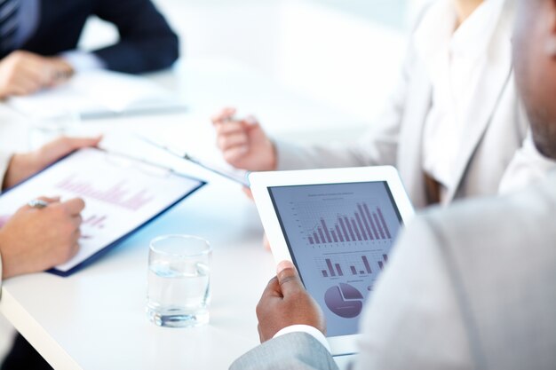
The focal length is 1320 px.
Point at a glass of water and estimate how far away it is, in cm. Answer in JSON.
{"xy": [178, 281], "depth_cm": 149.3}
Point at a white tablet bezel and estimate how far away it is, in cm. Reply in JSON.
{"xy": [321, 178], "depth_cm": 154.4}
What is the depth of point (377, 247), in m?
1.50
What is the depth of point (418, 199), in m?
1.99
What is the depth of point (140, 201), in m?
1.70
